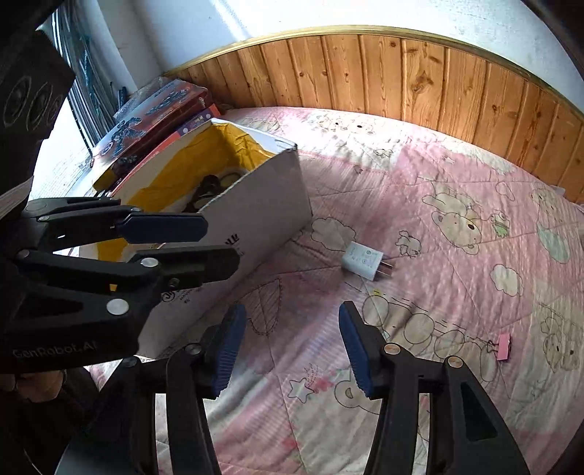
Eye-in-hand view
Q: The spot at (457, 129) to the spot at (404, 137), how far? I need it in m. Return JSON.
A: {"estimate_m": 0.150}
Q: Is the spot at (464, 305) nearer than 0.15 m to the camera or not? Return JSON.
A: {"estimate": false}
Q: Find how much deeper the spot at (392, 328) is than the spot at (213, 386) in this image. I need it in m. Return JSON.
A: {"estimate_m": 0.149}
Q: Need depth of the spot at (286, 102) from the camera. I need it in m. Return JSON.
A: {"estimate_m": 0.556}
